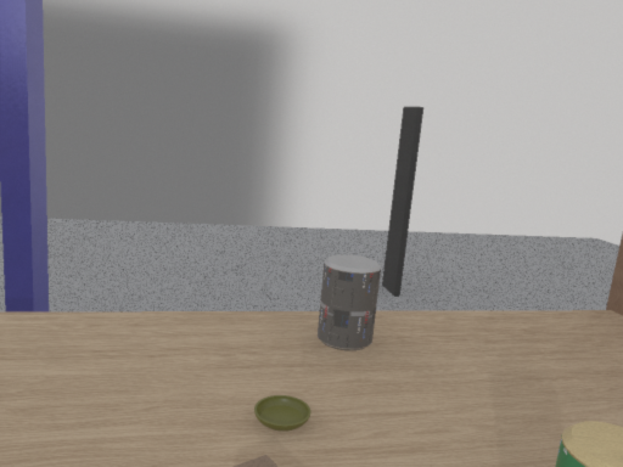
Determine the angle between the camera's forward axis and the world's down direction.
Approximately 78°
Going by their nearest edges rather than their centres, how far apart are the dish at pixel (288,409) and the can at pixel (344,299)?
Approximately 150mm
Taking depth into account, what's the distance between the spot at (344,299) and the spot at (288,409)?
Approximately 175mm
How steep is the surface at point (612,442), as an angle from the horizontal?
Approximately 0°
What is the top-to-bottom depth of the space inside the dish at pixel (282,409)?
Approximately 8mm
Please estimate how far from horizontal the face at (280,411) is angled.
Approximately 1°
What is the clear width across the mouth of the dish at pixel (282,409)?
Approximately 50mm
